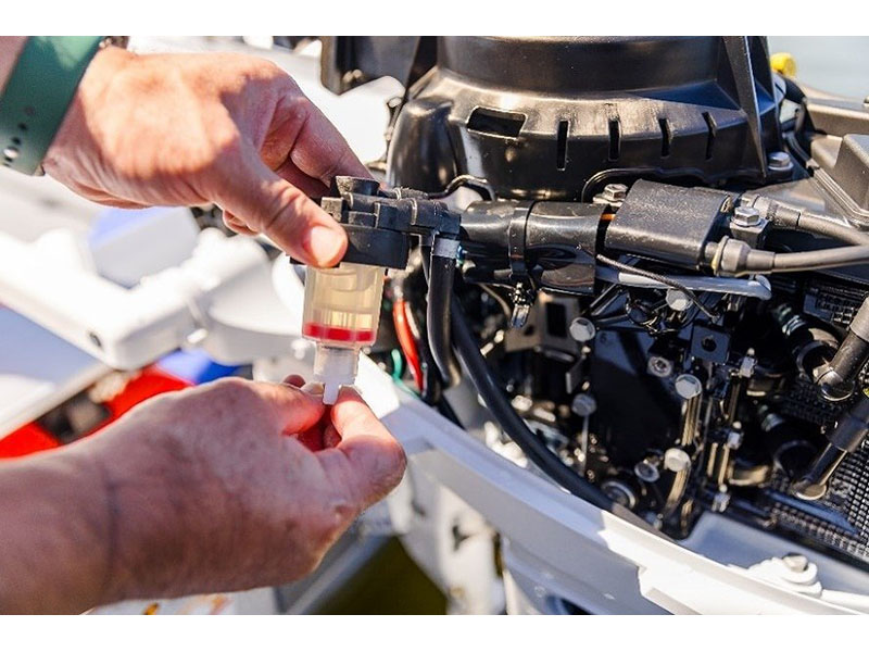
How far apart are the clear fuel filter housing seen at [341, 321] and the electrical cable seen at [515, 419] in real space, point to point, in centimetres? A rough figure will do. 15 centimetres
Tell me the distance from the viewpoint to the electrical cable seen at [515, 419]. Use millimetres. 780 millimetres
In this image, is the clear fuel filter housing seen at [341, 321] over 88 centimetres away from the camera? no
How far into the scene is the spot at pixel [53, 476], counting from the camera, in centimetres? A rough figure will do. 61 centimetres
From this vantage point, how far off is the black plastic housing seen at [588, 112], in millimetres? 739 millimetres
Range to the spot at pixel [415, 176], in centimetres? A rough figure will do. 80 centimetres
